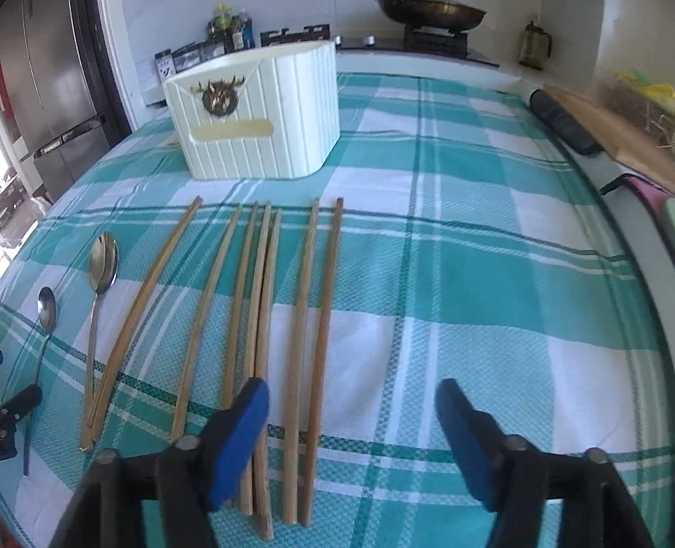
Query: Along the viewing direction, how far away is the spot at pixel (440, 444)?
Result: 127 millimeters
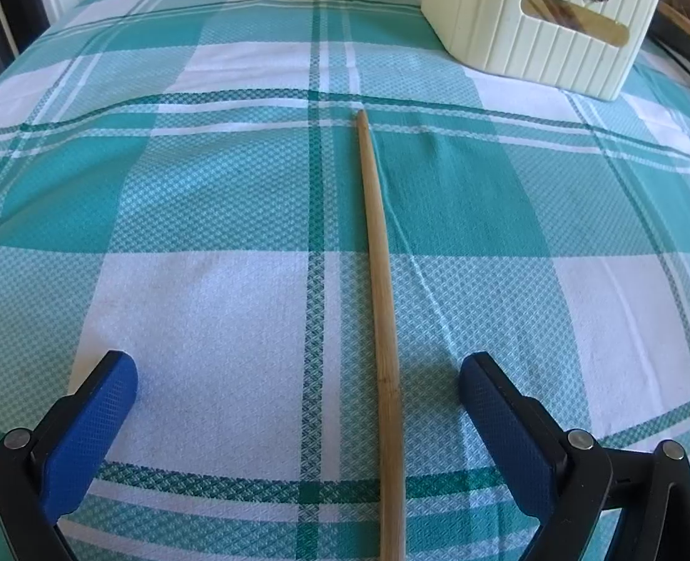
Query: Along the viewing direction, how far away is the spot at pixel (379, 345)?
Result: 118 millimeters
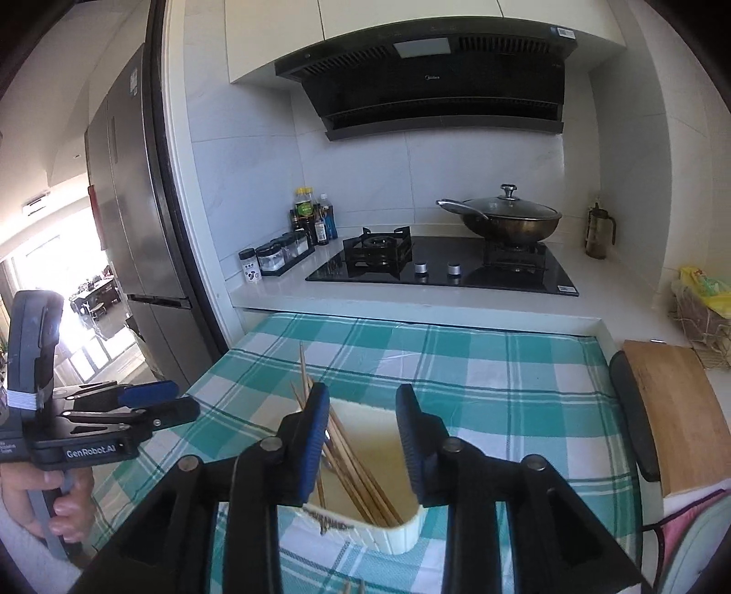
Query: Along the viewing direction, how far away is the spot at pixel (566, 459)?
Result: 281 millimeters
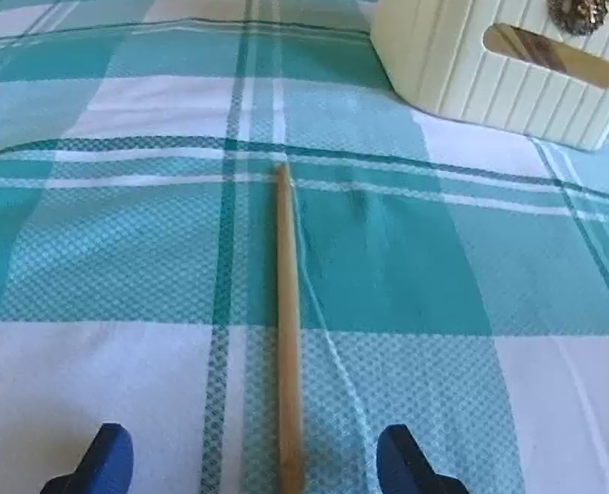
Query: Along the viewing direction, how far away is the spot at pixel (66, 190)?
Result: 181 millimeters
